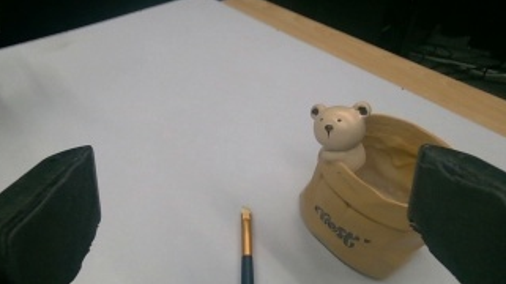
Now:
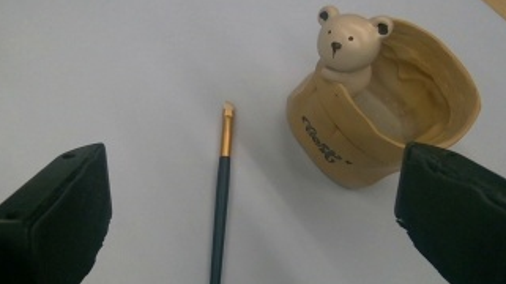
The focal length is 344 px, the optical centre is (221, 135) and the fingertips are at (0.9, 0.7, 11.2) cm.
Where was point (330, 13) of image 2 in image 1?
[319, 109]
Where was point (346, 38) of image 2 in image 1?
[335, 121]
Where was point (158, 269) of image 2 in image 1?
out of view
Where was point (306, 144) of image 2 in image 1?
[324, 235]
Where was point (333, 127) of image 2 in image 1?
[344, 205]
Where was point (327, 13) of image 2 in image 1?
[317, 109]
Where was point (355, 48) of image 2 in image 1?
[344, 127]
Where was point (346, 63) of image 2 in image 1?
[340, 141]
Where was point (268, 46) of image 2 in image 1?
[274, 160]
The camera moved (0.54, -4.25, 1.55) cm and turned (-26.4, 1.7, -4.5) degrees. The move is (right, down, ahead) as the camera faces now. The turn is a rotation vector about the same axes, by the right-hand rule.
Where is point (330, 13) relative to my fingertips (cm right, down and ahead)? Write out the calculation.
Match in image 1: (319, 109)
Lens distortion: small
With the camera's turn undone = (319, 109) rotated by (26.4, -1.7, 4.5) degrees = (331, -59)
Shift in y = -59 - 13 = -72 px
Pixels from centre = -59 - 135 = -194 px
Depth = (focal length * move down - pixels from centre * move ahead) / shift = (344 * (-4.25) - (-194) * 1.55) / (-72) = (-1462 - (-300.7)) / (-72) = -1161.3 / (-72) = 16.1 cm
Right of the camera = (x - centre x) * depth / focal length = (330 - 221) * 16.1 / 344 = 5.1 cm
Down from the camera = (y - centre y) * depth / focal length = (13 - 135) * 16.1 / 344 = -5.7 cm
From the fingertips = (right, down, depth) - fingertips = (5.1, -5.7, 16.1) - (0.9, 0.7, 11.2) = (4.2, -6.4, 4.9) cm
Would closing now pinch that exact spot? no
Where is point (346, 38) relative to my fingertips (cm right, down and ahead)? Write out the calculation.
Match in image 1: (335, 121)
Lens distortion: small
With the camera's turn undone = (335, 121) rotated by (26.4, -1.7, 4.5) degrees = (345, -42)
Shift in y = -42 - 38 = -80 px
Pixels from centre = -42 - 135 = -177 px
Depth = (focal length * move down - pixels from centre * move ahead) / shift = (344 * (-4.25) - (-177) * 1.55) / (-80) = (-1462 - (-274.35)) / (-80) = -1187.65 / (-80) = 14.8 cm
Right of the camera = (x - centre x) * depth / focal length = (346 - 221) * 14.8 / 344 = 5.4 cm
Down from the camera = (y - centre y) * depth / focal length = (38 - 135) * 14.8 / 344 = -4.2 cm
From the fingertips = (right, down, depth) - fingertips = (5.4, -4.2, 14.8) - (0.9, 0.7, 11.2) = (4.5, -4.9, 3.6) cm
Would closing now pinch that exact spot? no
